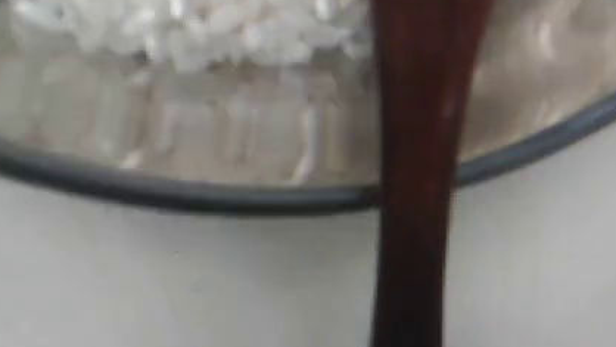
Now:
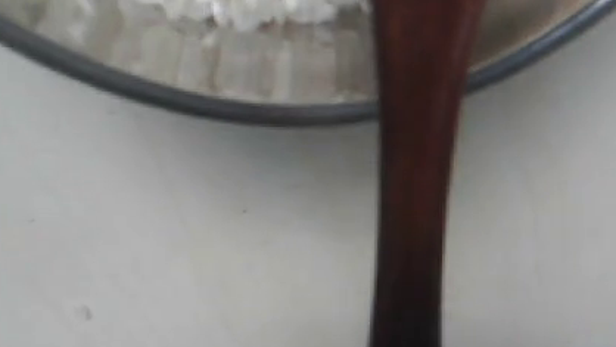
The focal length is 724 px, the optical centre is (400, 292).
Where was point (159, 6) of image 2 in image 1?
[70, 34]
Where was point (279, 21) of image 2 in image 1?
[234, 61]
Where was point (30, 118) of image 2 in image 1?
out of view
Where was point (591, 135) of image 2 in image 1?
[576, 180]
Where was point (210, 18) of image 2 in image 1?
[140, 53]
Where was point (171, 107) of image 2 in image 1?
[76, 193]
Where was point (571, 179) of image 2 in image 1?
[549, 225]
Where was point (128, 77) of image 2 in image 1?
[12, 153]
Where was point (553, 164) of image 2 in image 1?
[532, 209]
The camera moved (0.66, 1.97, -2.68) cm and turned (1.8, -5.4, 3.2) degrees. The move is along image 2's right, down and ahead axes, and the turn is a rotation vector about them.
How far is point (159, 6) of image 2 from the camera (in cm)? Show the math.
Same point in image 1: (70, 34)
Lens distortion: small
With the camera's turn undone = (70, 34) rotated by (-1.8, 5.4, -3.2) degrees = (140, 85)
Disparity in y = 85 - 6 = 79 px
Pixels from centre = 85 - 292 = -207 px
Depth = (focal length × move down - pixels from centre × move ahead) / disparity = (724 × 1.97 - (-207) × (-2.68)) / 79 = (1426.28 - 554.76) / 79 = 871.52 / 79 = 11.0 cm
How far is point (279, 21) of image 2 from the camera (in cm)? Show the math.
Same point in image 1: (234, 61)
Lens distortion: small
With the camera's turn undone = (234, 61) rotated by (-1.8, 5.4, -3.2) degrees = (294, 97)
Disparity in y = 97 - 21 = 76 px
Pixels from centre = 97 - 292 = -195 px
Depth = (focal length × move down - pixels from centre × move ahead) / disparity = (724 × 1.97 - (-195) × (-2.68)) / 76 = (1426.28 - 522.6) / 76 = 903.68 / 76 = 11.9 cm
